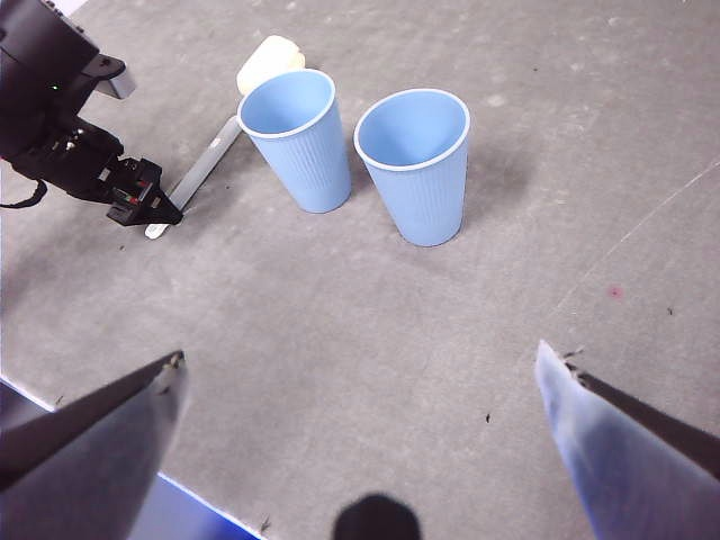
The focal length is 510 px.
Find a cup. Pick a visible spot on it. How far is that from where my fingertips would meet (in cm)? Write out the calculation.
Where the fingertips would meet: pixel (368, 366), depth ≈ 13.4 cm
Cup: pixel (411, 137), depth ≈ 40.5 cm
Ahead = object depth - fingertip depth = 40.5 - 13.4 = 27.1 cm
Right of the fingertips ≈ 3.4 cm
Down from the fingertips ≈ -13.0 cm
Straight-line distance = √(ahead² + right² + down²) = √(27.1² + 3.4² + (-13.0)²) = 30.2 cm
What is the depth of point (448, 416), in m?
0.35
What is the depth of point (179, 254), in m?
0.49
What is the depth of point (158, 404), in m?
0.11
